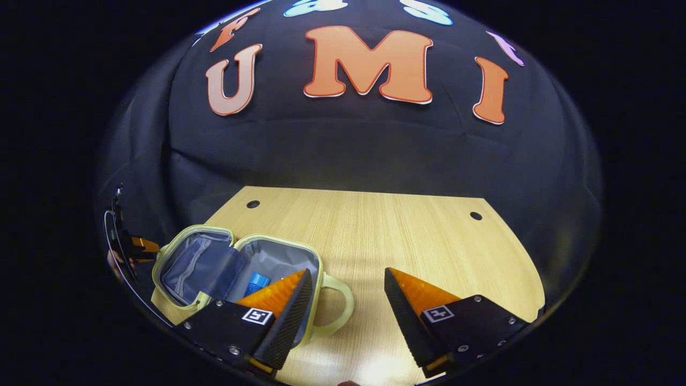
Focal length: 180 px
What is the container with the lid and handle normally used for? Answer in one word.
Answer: Storage
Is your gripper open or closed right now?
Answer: It is open.
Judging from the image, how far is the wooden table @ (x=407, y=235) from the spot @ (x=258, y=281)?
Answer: around 38.9 centimetres
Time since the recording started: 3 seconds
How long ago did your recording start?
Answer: The recording started 3 seconds ago.
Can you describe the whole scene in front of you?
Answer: A light wooden table stands in front of a dark cloth backdrop decorated with large colourful letters. On the left of the table is an open pale yellow case with a grey lining and something blue inside. Two gripper fingers with orange and black parts reach in from the bottom of the view.
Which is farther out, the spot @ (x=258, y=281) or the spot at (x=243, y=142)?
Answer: the spot at (x=243, y=142)
